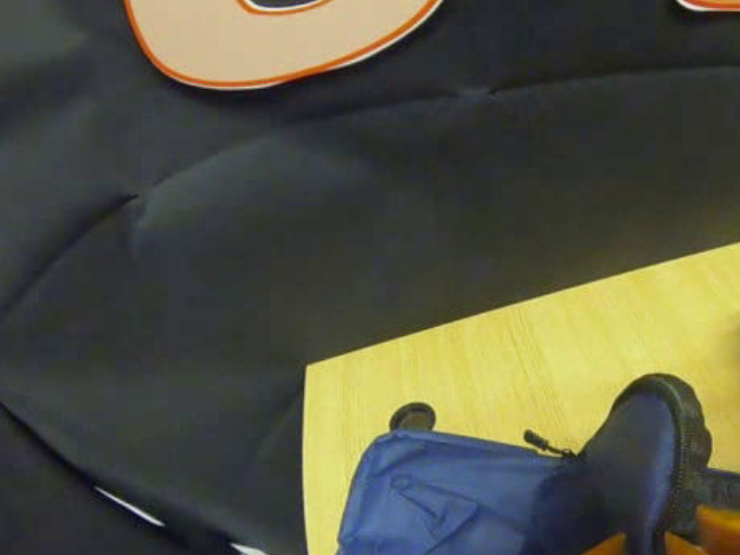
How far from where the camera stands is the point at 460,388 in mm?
591

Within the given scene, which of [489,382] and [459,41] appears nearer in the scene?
[459,41]

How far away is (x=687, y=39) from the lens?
0.356 m

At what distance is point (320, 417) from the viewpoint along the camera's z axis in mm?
647

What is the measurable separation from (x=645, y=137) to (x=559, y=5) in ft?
0.635

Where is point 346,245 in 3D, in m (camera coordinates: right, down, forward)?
(-0.027, -0.039, 0.574)

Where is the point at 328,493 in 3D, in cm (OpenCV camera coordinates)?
(-6.8, 26.8, 55.4)

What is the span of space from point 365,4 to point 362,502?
1.448 feet

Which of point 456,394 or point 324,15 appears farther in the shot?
point 456,394

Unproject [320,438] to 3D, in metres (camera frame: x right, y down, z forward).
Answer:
(-0.074, 0.216, 0.621)

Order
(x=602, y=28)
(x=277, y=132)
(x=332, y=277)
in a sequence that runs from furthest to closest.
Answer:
(x=332, y=277)
(x=277, y=132)
(x=602, y=28)

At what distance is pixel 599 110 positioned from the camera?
0.431m

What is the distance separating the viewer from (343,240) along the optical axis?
0.569m

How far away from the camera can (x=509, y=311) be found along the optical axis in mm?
655

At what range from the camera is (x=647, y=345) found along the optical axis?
526 mm

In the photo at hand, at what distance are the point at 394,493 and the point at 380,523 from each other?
0.031 m

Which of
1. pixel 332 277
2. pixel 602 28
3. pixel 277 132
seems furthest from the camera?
pixel 332 277

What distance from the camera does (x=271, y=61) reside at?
0.413 m

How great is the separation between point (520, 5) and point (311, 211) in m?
0.296

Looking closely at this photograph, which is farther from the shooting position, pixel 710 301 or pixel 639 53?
pixel 710 301

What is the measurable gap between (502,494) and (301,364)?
1.376 feet

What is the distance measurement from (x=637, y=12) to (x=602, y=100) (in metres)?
0.107

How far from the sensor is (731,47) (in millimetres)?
354
